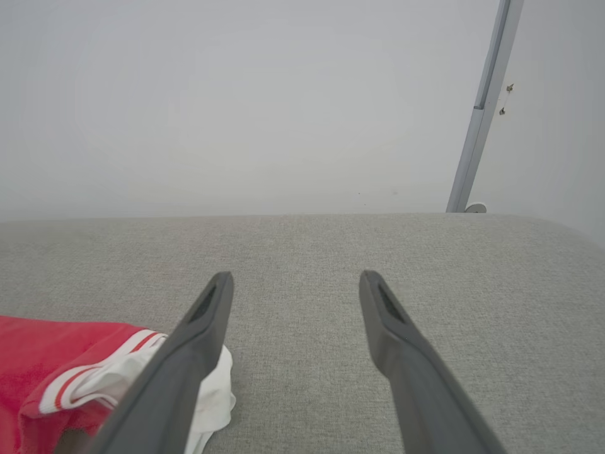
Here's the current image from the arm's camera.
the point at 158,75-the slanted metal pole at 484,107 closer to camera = point at 158,75
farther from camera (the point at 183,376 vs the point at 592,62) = point at 592,62
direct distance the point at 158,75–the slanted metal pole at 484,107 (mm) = 554
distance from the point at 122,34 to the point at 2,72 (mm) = 217
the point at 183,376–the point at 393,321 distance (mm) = 54
